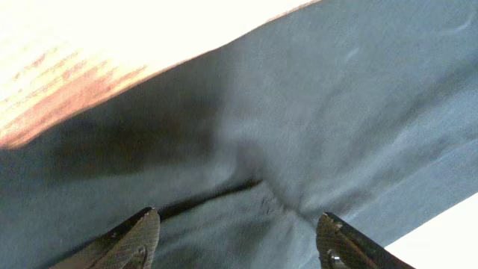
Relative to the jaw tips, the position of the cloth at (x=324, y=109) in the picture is higher.
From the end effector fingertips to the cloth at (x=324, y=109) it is 10.7cm.
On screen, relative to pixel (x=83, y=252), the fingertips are higher.
